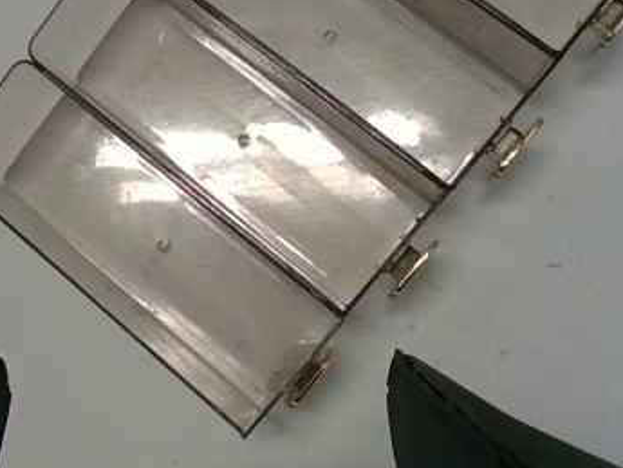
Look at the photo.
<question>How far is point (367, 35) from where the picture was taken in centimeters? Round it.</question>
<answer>42 cm</answer>
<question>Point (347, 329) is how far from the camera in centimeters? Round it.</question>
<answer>41 cm</answer>
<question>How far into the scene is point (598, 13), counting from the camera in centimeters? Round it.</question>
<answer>38 cm</answer>
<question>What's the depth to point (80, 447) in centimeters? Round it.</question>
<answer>42 cm</answer>
